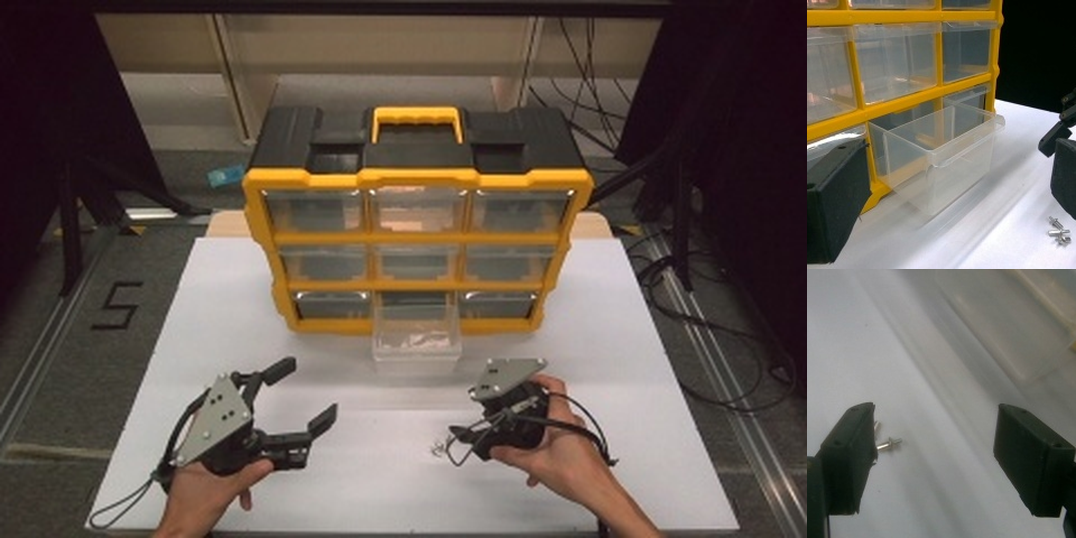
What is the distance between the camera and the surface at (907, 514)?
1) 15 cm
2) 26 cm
1)
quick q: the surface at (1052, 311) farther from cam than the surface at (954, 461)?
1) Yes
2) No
1)
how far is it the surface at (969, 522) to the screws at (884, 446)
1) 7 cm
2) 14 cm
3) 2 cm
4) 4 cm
1)
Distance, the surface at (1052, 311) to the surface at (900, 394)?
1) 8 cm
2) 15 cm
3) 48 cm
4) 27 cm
2)
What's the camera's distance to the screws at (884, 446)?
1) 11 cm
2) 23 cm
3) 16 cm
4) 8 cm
3)
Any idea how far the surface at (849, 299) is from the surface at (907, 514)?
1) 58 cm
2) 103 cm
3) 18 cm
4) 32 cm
3)
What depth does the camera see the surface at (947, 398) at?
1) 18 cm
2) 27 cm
1)
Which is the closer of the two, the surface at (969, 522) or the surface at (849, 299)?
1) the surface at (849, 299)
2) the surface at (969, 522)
2)
